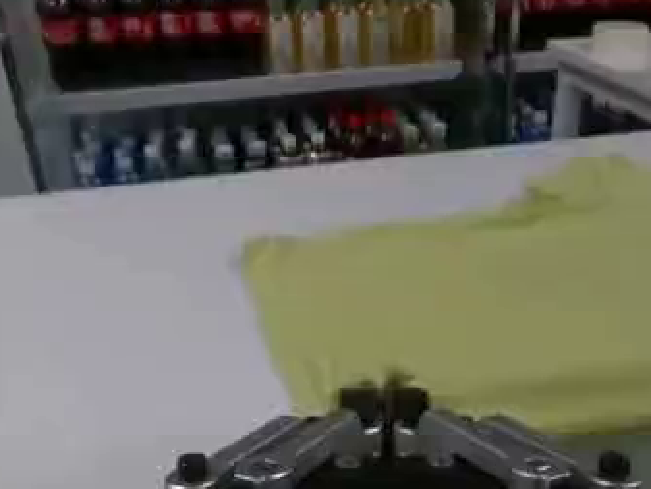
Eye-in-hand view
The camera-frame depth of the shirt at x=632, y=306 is 1.5 ft.
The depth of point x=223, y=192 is 2.2 ft.
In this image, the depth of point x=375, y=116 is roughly 5.0 ft.
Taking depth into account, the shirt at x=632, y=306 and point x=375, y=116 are 3.7 ft apart.
